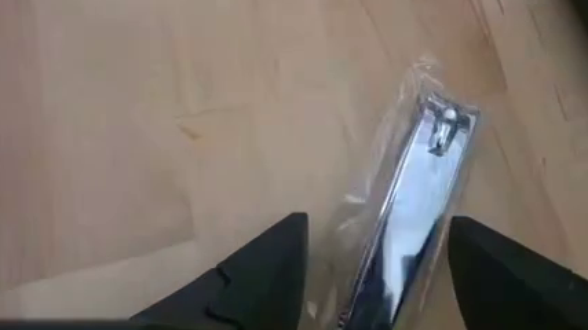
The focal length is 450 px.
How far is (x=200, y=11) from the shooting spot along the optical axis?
0.12 m

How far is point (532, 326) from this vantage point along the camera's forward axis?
6.5cm

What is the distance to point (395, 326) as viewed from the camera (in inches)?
4.12

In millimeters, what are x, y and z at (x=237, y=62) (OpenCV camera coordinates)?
(-15, -27, 122)

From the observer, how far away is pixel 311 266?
4.28 inches

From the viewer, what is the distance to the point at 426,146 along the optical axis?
11.2cm

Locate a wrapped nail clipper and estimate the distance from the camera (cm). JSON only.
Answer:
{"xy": [405, 235], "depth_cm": 10.8}

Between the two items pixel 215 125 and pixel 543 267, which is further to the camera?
pixel 215 125

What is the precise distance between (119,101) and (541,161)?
11.3cm

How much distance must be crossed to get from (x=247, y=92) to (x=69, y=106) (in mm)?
44

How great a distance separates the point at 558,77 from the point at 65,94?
0.441 ft

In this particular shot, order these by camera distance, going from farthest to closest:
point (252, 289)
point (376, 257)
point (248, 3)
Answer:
point (248, 3), point (376, 257), point (252, 289)

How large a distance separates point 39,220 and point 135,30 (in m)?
0.05

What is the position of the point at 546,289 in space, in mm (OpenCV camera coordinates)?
(38, 19, 64)

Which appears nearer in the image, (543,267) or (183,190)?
(543,267)

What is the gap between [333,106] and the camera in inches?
4.69

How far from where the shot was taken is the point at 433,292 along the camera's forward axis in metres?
0.11

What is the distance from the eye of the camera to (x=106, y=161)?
0.12m
